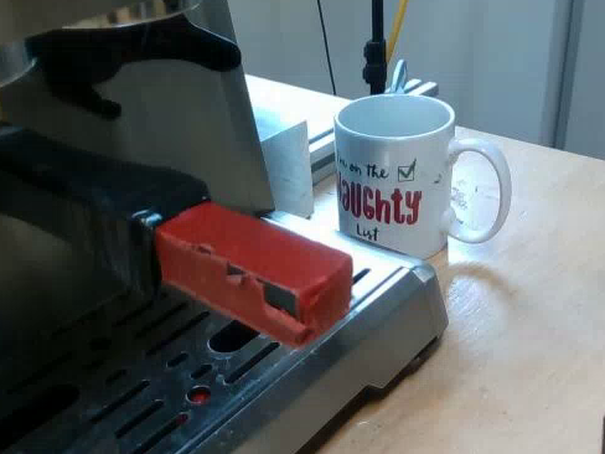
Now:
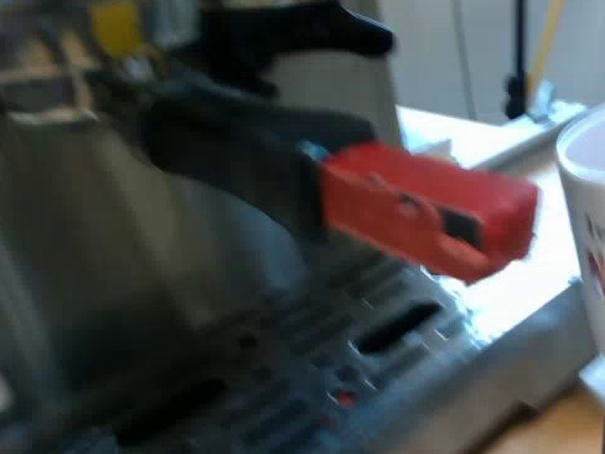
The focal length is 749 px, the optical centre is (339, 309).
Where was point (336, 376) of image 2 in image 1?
[191, 375]
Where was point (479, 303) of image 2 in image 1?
hidden
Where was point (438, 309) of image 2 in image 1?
hidden
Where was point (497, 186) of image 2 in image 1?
[314, 259]
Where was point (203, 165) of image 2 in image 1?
[41, 214]
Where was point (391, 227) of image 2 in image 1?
[222, 293]
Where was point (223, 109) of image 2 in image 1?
[59, 161]
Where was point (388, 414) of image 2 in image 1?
[241, 412]
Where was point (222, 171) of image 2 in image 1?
[60, 223]
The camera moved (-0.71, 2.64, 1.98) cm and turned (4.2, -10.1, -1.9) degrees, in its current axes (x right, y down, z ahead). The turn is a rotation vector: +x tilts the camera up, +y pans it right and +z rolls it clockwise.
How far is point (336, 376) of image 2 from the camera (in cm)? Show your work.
Match in image 1: (191, 375)
Lens distortion: small
Corrected for the turn = (191, 375) rotated by (-4.2, 10.1, 1.9) degrees = (321, 426)
Disparity in y = 426 - 376 = 50 px
Pixels from centre = 426 - 309 = 117 px
Depth = (focal length × move down - pixels from centre × move ahead) / disparity = (749 × 2.64 - 117 × 1.98) / 50 = (1977.36 - 231.66) / 50 = 1745.7 / 50 = 34.9 cm
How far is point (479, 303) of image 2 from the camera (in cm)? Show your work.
Match in image 1: hidden, so can't triangulate
Depth by eye ≈ 37.9 cm
